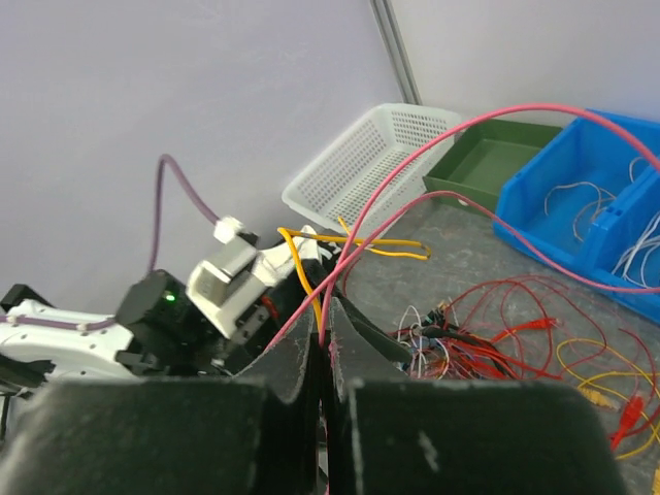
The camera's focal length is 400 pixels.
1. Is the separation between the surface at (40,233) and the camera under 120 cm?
yep
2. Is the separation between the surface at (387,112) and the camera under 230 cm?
yep
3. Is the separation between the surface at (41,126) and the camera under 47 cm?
nope
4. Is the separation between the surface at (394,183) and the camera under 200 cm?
yep
